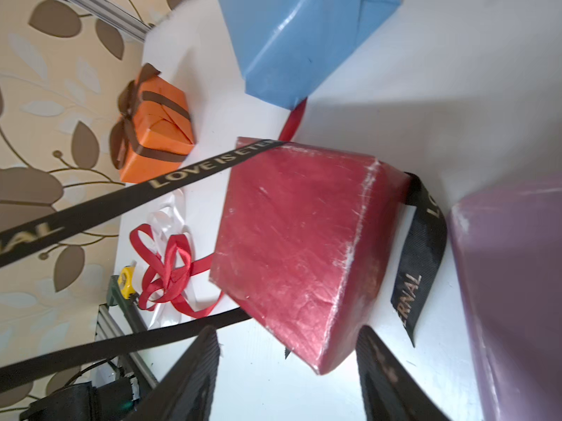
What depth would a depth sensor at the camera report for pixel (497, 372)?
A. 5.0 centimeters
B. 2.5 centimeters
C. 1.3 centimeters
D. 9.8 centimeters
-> D
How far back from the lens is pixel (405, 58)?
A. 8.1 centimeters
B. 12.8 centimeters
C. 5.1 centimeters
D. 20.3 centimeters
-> D
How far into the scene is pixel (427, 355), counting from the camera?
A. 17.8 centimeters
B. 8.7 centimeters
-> A
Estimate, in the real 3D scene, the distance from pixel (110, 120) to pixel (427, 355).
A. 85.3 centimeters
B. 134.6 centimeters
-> A
